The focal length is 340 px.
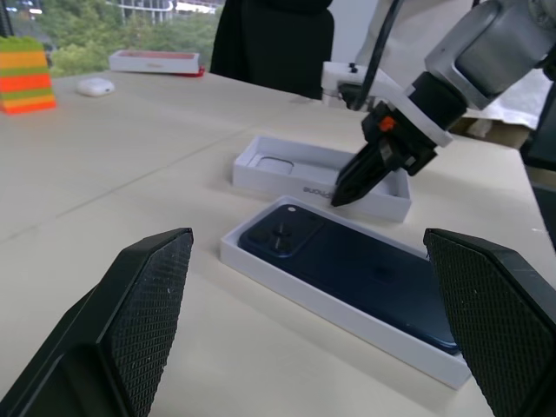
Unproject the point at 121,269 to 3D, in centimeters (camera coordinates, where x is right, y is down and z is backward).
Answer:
(-3.3, 1.2, -7.1)

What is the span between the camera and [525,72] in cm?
23.5

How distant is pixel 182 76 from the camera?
29.70 inches

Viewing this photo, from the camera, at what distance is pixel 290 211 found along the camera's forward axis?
28.5cm

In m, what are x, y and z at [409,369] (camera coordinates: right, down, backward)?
(0.075, 0.091, -0.194)

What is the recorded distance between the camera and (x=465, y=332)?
8.1 centimetres

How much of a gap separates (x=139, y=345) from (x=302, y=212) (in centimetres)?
22.5

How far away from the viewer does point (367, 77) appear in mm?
244

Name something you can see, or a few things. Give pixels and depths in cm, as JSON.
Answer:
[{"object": "upturned white lid", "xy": [287, 165], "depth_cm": 39.5}]

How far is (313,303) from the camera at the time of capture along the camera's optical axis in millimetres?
218

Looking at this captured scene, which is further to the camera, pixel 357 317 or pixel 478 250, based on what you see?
pixel 357 317

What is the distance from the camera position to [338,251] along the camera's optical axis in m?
0.25

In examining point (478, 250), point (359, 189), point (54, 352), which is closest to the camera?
point (54, 352)

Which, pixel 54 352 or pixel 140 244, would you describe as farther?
pixel 140 244

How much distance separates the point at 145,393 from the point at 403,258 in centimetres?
21.5

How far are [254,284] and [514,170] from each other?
0.49 meters

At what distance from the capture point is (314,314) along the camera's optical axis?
22.0 cm

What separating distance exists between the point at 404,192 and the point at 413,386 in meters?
0.20
